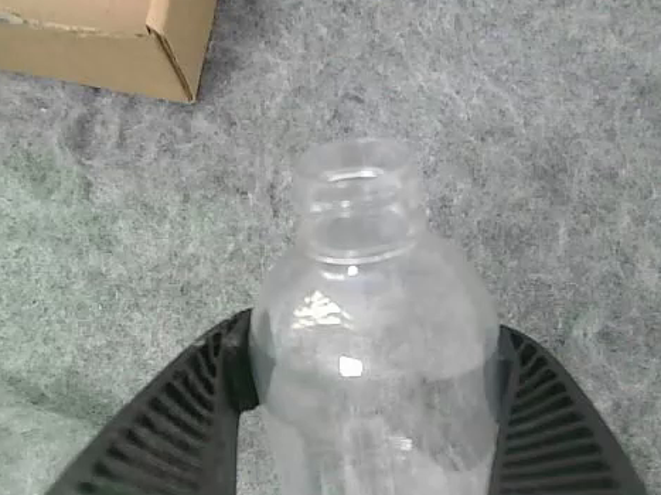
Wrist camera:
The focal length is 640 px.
Which is at less depth: the spot at pixel 395,408 or the spot at pixel 620,37?
=> The spot at pixel 395,408 is nearer.
Say the depth of the spot at pixel 60,207. Report lengths in cm.
=> Approximately 21.0 centimeters.
In this picture, how far from the camera is the spot at pixel 623,28 in cm?
=> Close to 21.3 centimeters.
Length of the straight line joining the spot at pixel 620,37 and the spot at pixel 527,187 in cm?
=> It's about 6.2 centimeters.
Along the viewing direction, how far away is the spot at pixel 43,433 in cm?
=> It's about 20.1 centimeters away.
Along the viewing direction, how far away is the spot at pixel 527,187 in cm?
=> It's 20.7 centimeters away.
